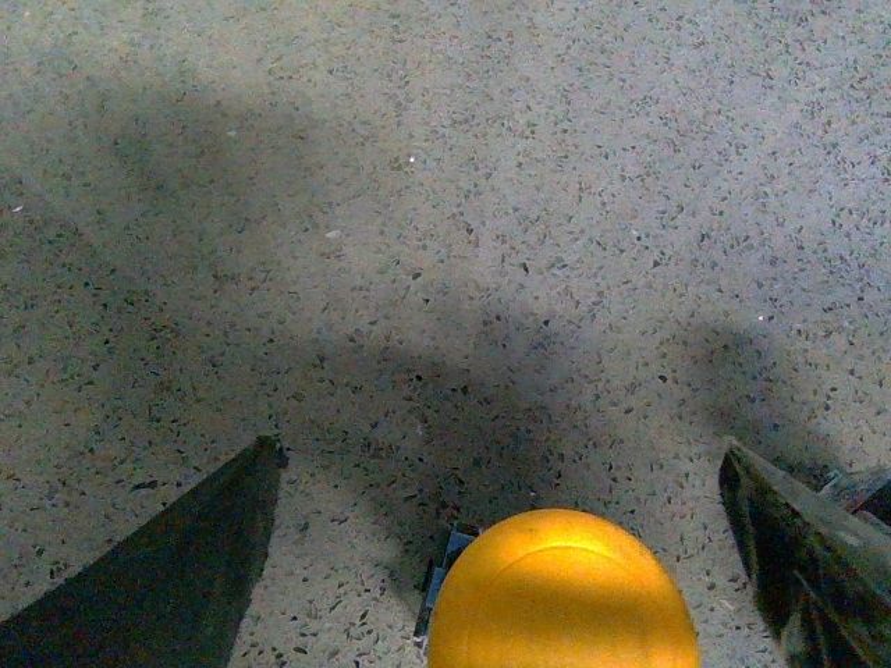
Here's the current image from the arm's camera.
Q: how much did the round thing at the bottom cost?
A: can't tell from a photo
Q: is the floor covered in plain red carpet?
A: no, it's a speckled grey surface
Q: Report fingertip-to-spot at column 561, row 593 range. Round it.
A: Around 3 cm.
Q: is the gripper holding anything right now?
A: there's a rounded orange object between the fingers, but i can't tell if they're actually gripping it.
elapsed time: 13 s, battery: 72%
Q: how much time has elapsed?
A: 13 seconds have elapsed.
